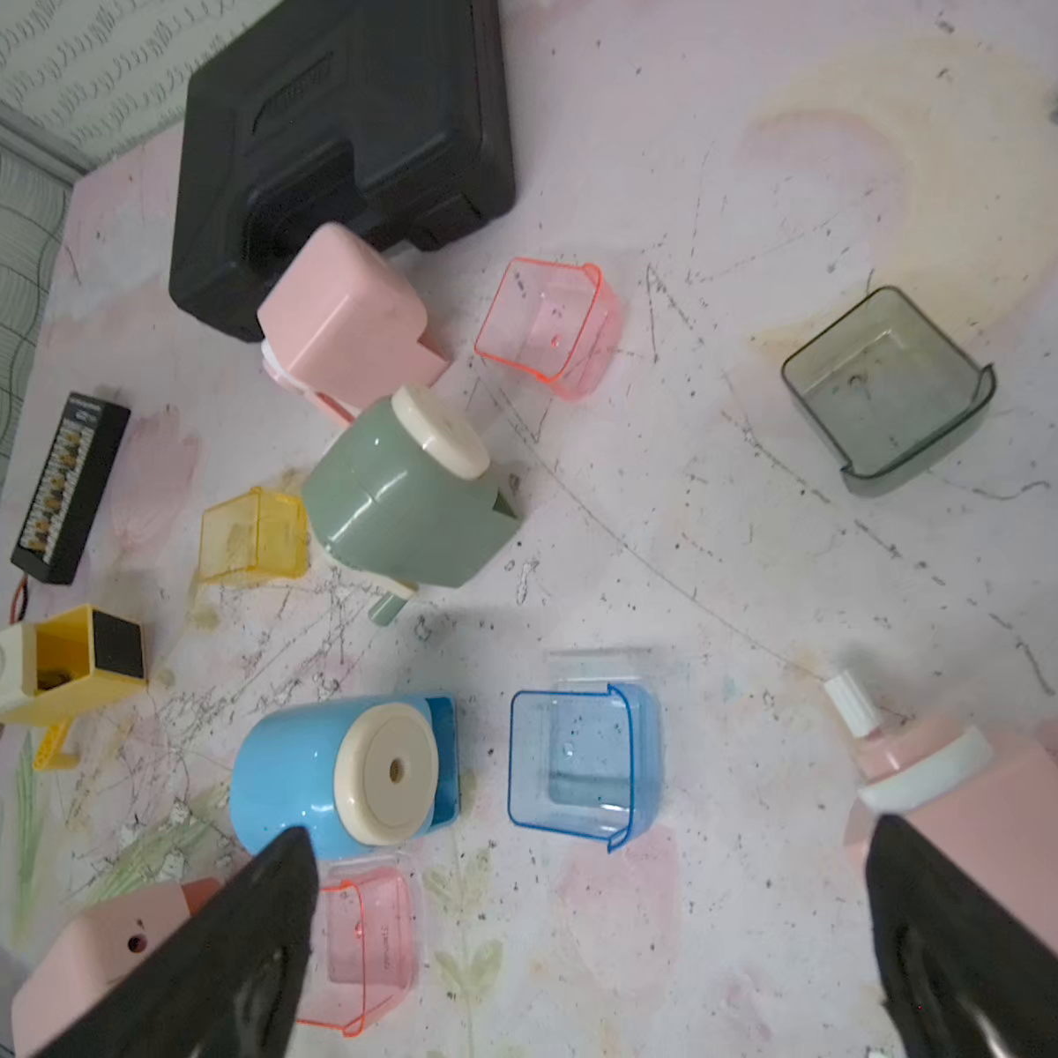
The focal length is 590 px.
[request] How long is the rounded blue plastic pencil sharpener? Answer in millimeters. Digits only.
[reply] 97
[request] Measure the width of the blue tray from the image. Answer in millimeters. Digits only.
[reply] 68
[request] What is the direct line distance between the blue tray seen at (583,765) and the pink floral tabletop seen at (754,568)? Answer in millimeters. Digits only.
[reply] 110
